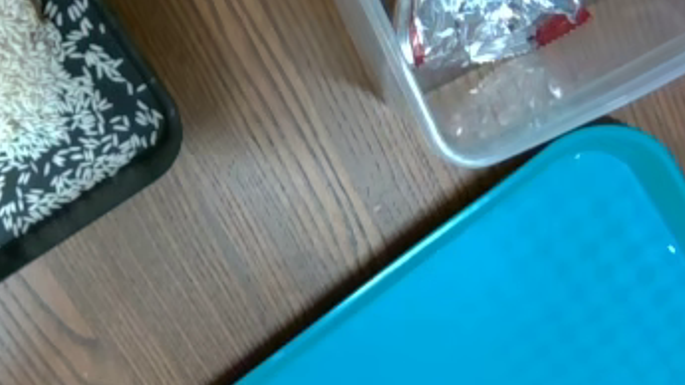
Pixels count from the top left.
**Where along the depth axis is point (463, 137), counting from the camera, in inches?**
Roughly 12in.

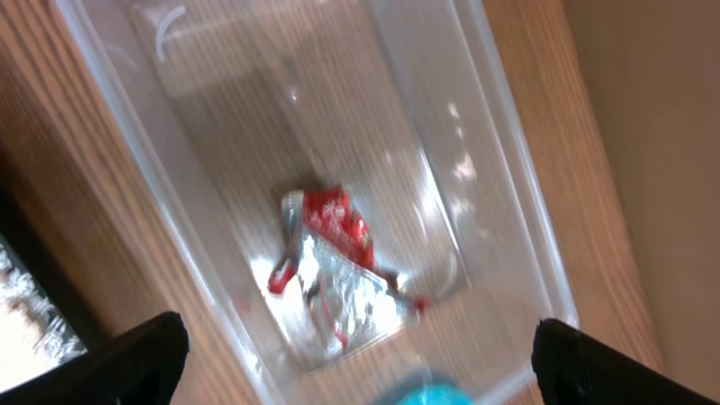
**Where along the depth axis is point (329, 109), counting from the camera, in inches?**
Roughly 11in.

